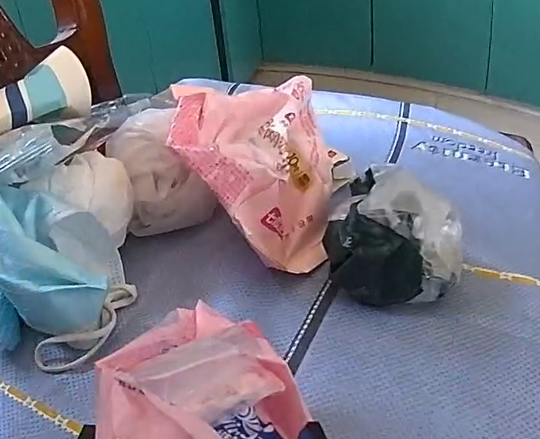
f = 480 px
Q: So which is further, the black bag at [398, 241] or the blue cushion at [429, 403]?
A: the black bag
Q: Find the distance between the blue face mask at [36, 256] and the camera. A rough figure will do.
A: about 19 centimetres
Q: please estimate depth for the white bag at [159, 179]
A rough figure will do.
A: about 24 centimetres
Q: Compare the cup at [28, 102] with the spot at pixel [132, 51]: which one is closer to the camera?
A: the cup at [28, 102]
